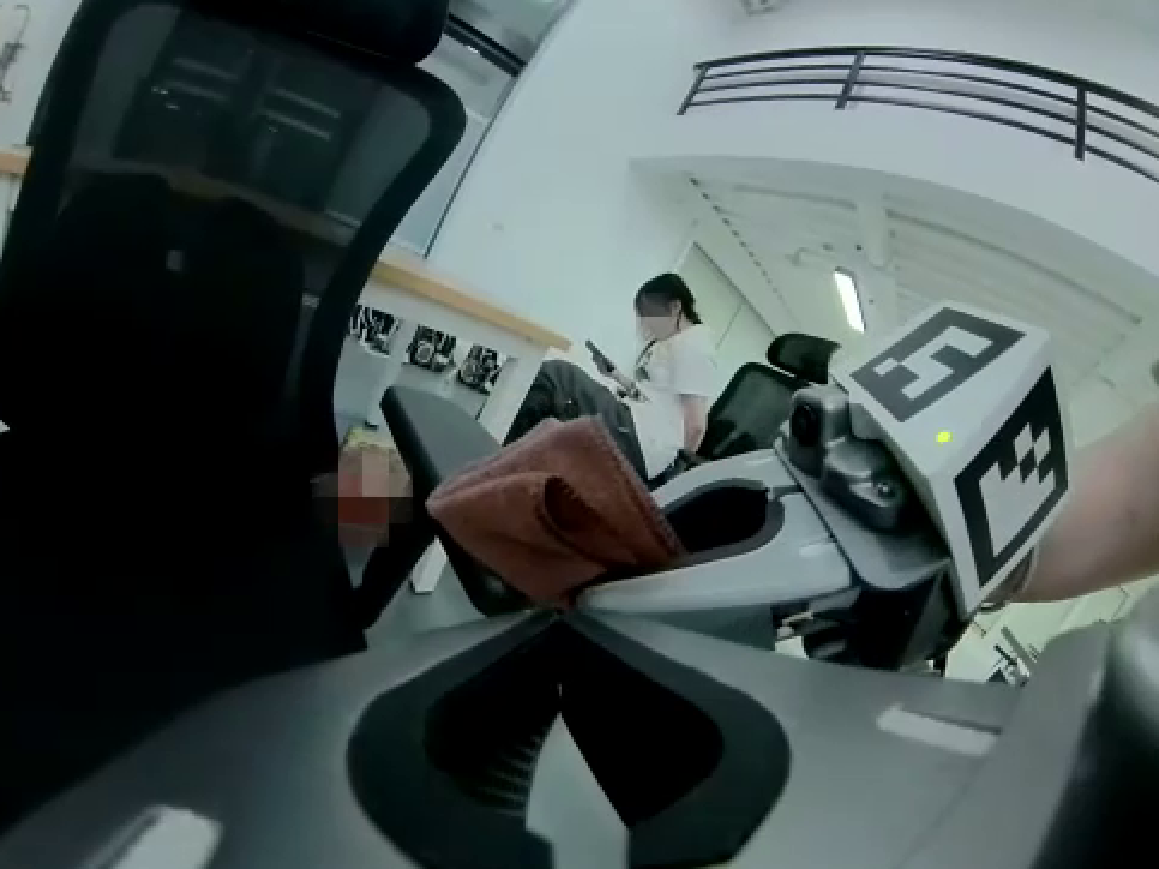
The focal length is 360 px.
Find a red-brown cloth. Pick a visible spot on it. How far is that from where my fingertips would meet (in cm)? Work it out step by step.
Where the fingertips would meet: pixel (581, 603), depth ≈ 11.0 cm
Red-brown cloth: pixel (555, 512), depth ≈ 13.6 cm
Ahead = object depth − fingertip depth = 13.6 − 11.0 = 2.6 cm
Right of the fingertips ≈ -0.9 cm
Down from the fingertips ≈ -2.4 cm
Total distance = √(ahead² + right² + down²) = √(2.6² + (-0.9)² + (-2.4)²) = 3.7 cm
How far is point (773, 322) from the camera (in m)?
5.061
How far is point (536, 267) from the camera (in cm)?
289.9
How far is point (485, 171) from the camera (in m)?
2.343
